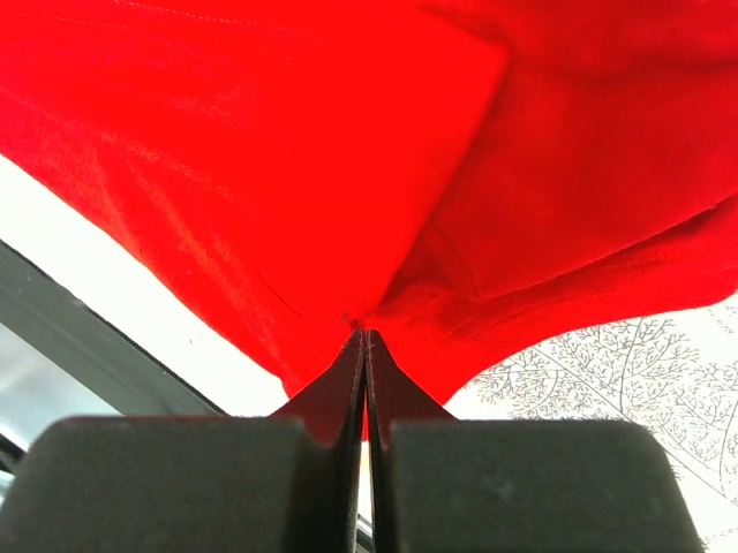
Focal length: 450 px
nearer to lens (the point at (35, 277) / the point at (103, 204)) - the point at (103, 204)
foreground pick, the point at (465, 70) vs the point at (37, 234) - the point at (465, 70)
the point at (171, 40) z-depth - 152 mm
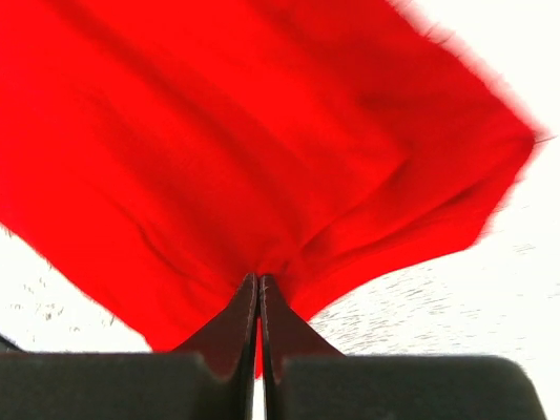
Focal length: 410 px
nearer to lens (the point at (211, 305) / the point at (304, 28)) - the point at (304, 28)
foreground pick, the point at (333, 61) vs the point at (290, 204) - the point at (333, 61)
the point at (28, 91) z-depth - 193 mm
